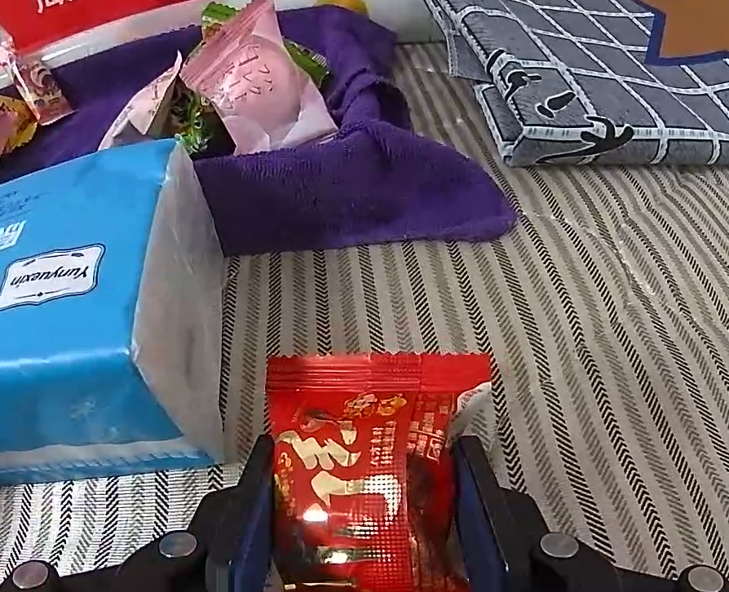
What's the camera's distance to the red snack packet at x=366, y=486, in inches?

About 3.7 in.

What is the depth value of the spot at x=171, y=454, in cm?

About 11.3 cm.

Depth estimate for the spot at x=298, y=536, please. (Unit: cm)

About 9.2 cm.

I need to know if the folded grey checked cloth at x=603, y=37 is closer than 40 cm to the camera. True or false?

True.

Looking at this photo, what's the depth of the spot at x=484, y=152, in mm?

About 227 mm.

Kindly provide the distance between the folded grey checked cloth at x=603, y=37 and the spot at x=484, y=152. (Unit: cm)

About 12.6 cm.

